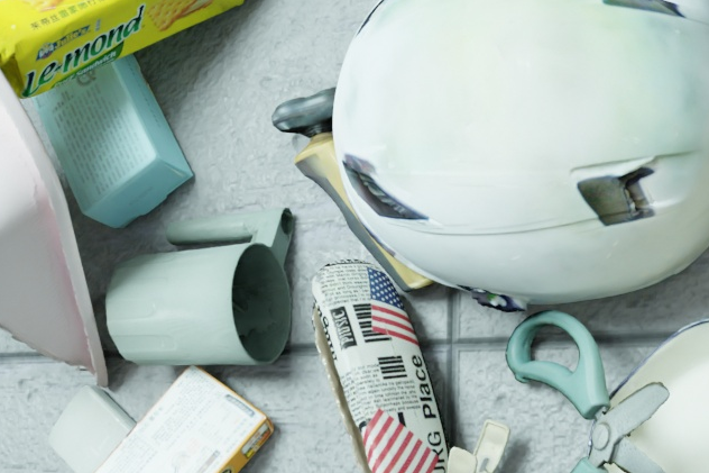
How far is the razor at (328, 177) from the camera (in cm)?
69.6
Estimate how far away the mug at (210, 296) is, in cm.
72.9
